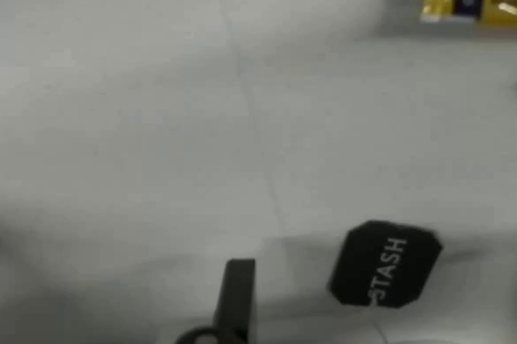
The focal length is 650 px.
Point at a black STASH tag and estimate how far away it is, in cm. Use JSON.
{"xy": [385, 264], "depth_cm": 19.2}
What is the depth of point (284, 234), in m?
0.184
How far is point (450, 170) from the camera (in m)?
0.171
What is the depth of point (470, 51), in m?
0.149
